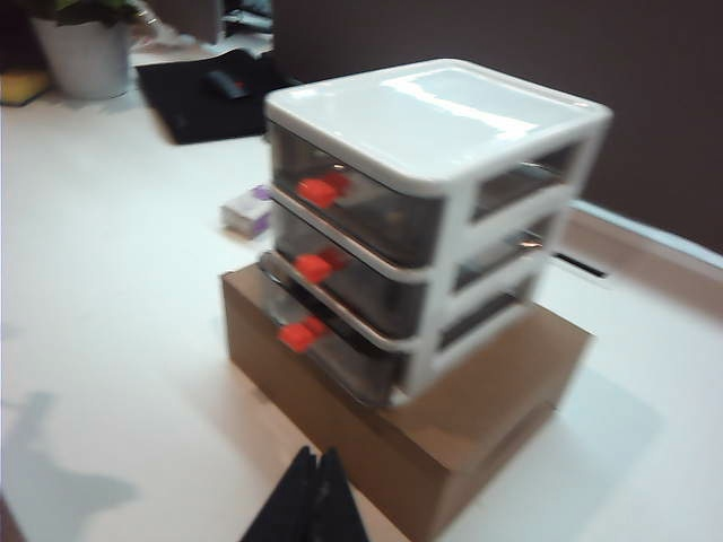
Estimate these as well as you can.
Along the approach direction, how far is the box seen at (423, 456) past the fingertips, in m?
0.133 m
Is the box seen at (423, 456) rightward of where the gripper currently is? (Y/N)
Y
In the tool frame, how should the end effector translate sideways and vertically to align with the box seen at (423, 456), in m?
0.037 m to the right, then 0.162 m down
